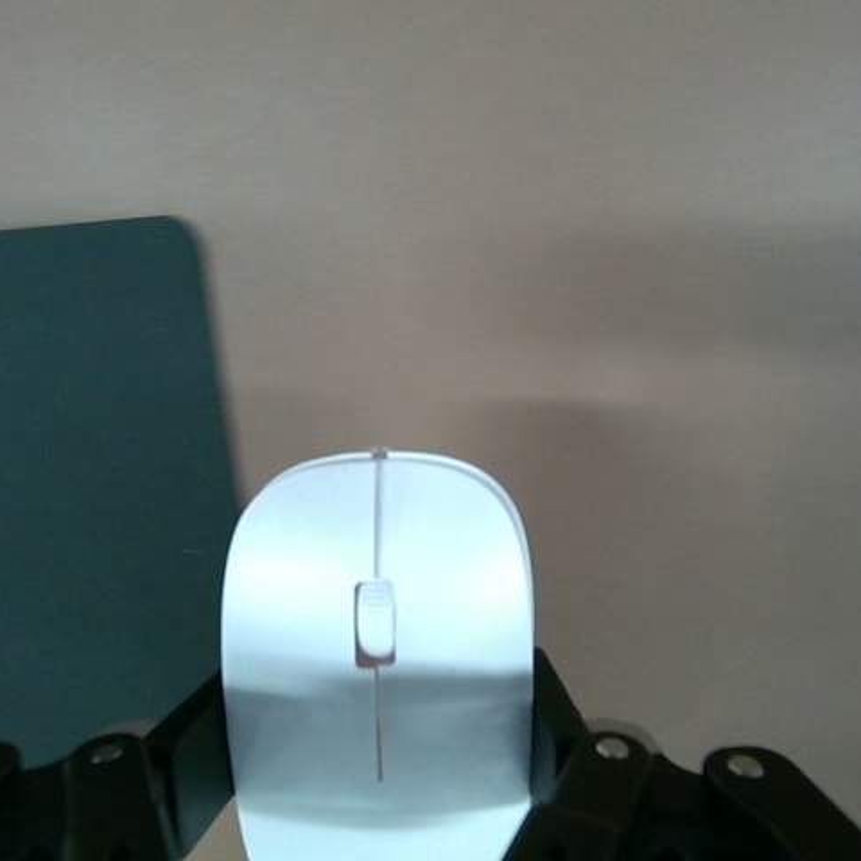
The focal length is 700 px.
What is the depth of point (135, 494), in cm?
22.8
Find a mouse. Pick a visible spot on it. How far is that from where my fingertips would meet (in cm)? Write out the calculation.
Where the fingertips would meet: at (389, 701), depth ~ 16.4 cm
Mouse: at (377, 626), depth ~ 12.6 cm
Ahead = object depth - fingertip depth = 12.6 - 16.4 = -3.8 cm
Right of the fingertips ~ 0.0 cm
Down from the fingertips ~ -2.8 cm
Total distance = sqrt(ahead**2 + right**2 + down**2) = sqrt((-3.8)**2 + 0.0**2 + (-2.8)**2) = 4.7 cm
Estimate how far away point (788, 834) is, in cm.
9.2
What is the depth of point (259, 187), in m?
0.197
